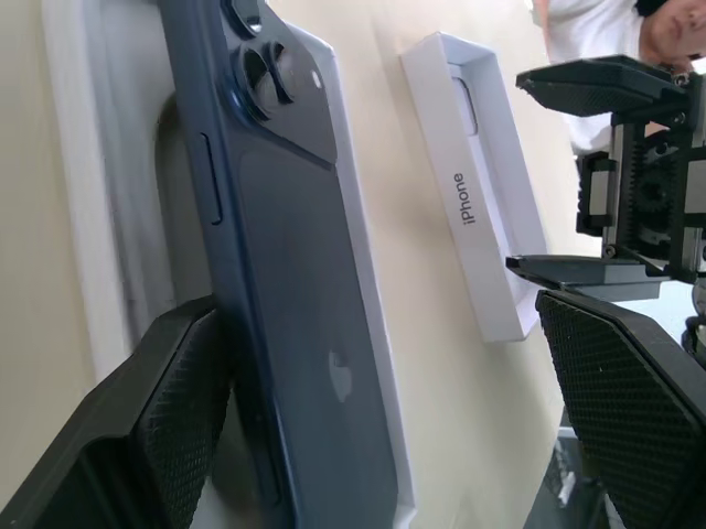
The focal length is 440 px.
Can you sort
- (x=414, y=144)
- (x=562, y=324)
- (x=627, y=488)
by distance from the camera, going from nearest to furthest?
(x=627, y=488) < (x=562, y=324) < (x=414, y=144)

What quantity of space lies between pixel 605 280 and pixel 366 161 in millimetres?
107

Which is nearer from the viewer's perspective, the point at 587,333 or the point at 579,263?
the point at 587,333

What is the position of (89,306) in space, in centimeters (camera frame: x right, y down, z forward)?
(-5.8, 0.9, 9.5)

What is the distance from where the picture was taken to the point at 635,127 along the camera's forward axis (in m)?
0.182

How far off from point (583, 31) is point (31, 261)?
3.843 ft

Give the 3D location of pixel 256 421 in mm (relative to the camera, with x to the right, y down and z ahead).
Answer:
(-19, 30, 85)

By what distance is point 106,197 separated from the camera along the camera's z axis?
0.329 feet

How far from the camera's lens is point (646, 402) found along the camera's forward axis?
6.3cm

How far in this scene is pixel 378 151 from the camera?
204 mm

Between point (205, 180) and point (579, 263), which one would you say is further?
point (579, 263)

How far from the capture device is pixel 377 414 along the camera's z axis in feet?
0.465

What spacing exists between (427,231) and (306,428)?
0.510ft

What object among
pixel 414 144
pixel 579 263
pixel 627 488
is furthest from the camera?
pixel 414 144

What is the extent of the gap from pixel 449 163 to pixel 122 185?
18.7cm

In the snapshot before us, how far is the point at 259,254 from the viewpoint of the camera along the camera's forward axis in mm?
88

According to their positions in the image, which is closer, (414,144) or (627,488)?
(627,488)

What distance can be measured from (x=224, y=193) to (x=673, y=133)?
0.586ft

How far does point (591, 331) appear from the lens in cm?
7.8

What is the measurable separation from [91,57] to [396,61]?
0.548ft

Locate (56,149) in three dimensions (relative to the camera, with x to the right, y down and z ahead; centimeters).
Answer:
(-6.6, -2.6, 9.6)

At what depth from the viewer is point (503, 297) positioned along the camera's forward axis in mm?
260

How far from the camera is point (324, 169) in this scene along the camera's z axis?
13.8cm
